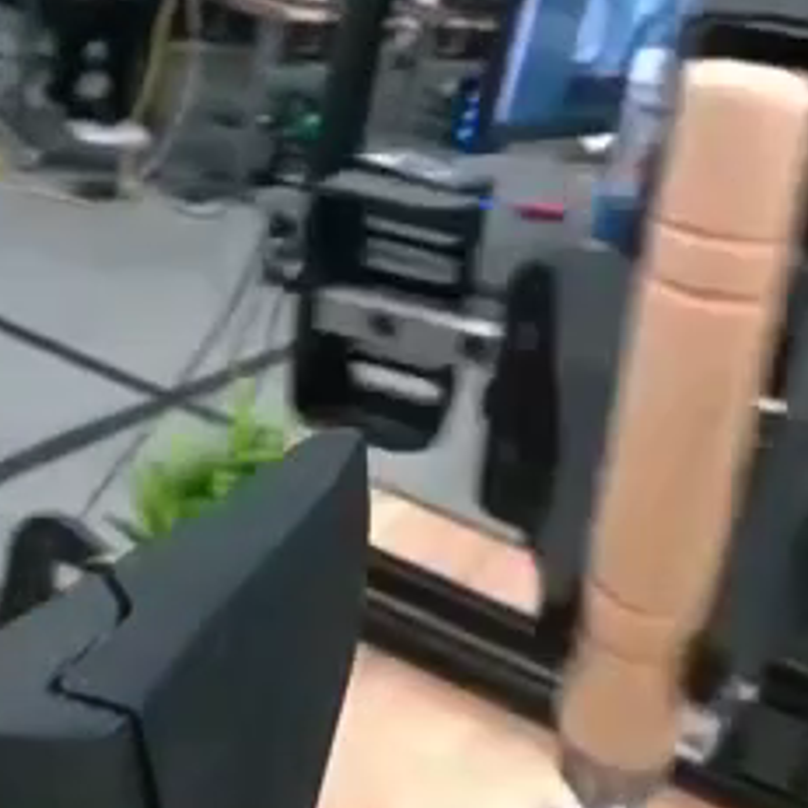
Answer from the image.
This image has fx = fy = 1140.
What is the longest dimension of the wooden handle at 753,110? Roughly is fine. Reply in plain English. Taking its longest dimension, the wooden handle at 753,110 measures about 0.09 m.
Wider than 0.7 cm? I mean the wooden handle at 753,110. Yes
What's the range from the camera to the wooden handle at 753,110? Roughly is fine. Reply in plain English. The depth of the wooden handle at 753,110 is 0.13 m.
